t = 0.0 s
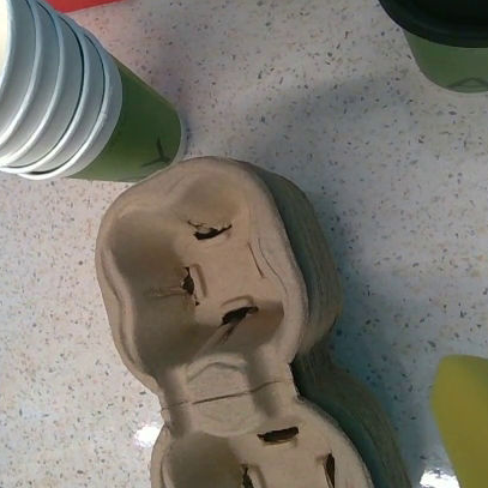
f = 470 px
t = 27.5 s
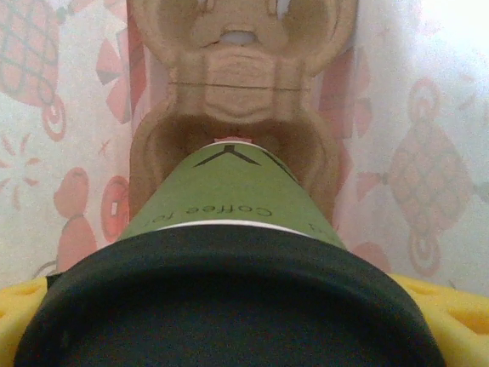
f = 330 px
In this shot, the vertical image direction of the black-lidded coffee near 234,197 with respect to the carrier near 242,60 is down.
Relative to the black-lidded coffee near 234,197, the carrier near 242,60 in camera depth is farther.
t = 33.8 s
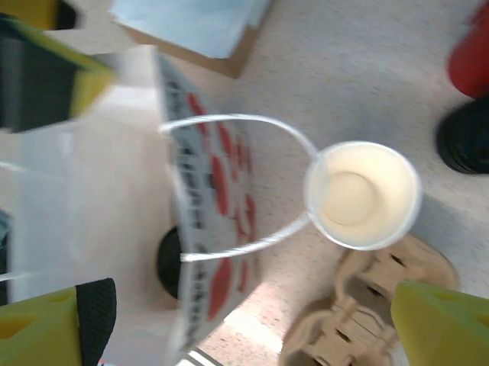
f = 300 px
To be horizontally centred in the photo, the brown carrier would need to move left.
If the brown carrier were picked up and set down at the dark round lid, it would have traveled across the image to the left.
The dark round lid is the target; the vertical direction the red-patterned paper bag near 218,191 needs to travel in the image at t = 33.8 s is down.
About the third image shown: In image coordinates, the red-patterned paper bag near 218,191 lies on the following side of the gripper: left.
